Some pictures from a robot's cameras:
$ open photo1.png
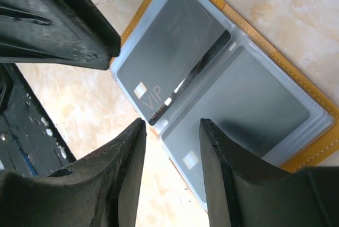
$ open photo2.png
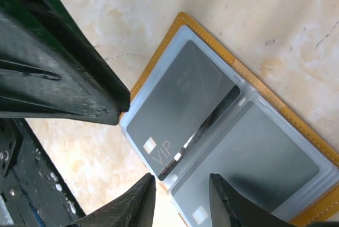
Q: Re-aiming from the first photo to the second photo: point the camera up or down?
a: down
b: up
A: b
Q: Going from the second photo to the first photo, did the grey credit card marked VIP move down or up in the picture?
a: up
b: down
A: a
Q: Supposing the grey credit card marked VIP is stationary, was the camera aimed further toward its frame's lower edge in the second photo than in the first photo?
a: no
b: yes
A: a
